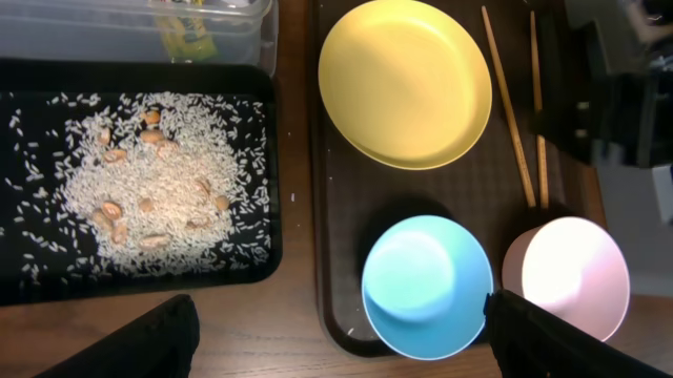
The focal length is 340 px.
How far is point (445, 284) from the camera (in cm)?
32.6
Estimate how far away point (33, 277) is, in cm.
27.3
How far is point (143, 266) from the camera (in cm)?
28.9
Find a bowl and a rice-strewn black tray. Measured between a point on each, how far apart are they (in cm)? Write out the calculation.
Bowl: at (426, 274), depth ≈ 32.7 cm
Rice-strewn black tray: at (36, 80), depth ≈ 28.1 cm
Difference across the image ≈ 37.7 cm
Depth difference = 32.7 - 28.1 = 4.6 cm
Distance = √(difference across the image² + depth difference²) = √(37.7² + 4.6²) = 38.0 cm
